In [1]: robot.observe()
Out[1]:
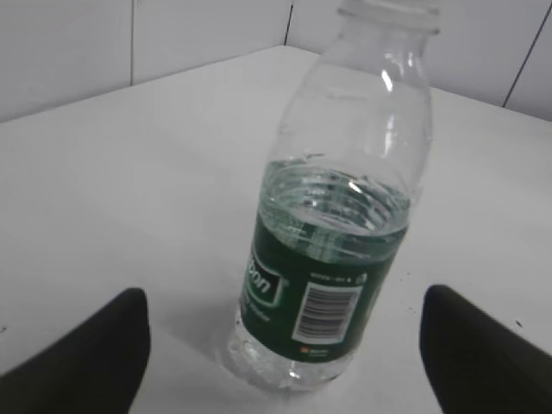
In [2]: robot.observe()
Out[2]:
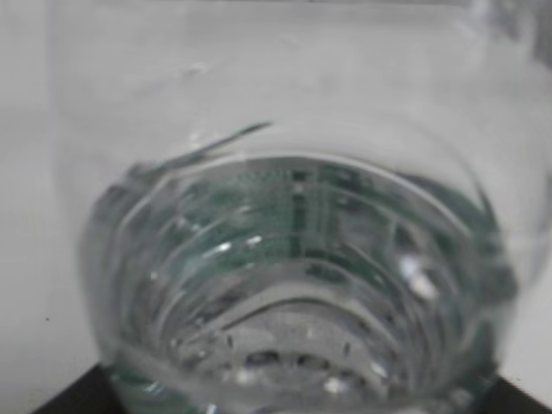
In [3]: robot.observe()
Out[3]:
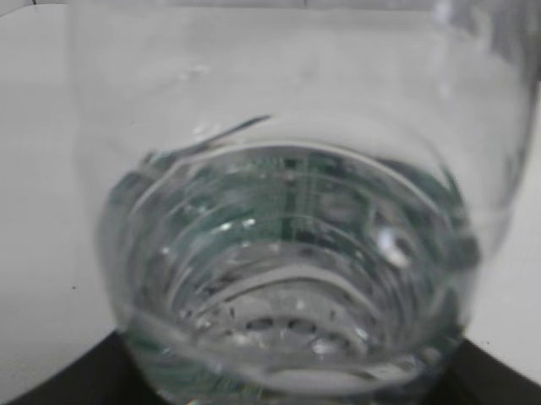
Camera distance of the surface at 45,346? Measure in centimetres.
15.2
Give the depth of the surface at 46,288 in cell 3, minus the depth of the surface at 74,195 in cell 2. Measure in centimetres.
-7.8
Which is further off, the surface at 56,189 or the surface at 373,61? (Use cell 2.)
surface at 373,61
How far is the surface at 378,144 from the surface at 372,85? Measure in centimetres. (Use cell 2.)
8.2
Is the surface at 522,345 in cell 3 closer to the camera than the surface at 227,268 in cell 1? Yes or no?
yes
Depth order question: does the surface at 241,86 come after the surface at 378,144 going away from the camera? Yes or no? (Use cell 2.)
yes
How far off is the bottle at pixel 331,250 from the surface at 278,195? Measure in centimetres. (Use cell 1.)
2.7
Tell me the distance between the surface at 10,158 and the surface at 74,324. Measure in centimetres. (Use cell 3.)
13.8
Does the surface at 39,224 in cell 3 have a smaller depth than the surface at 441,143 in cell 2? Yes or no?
yes
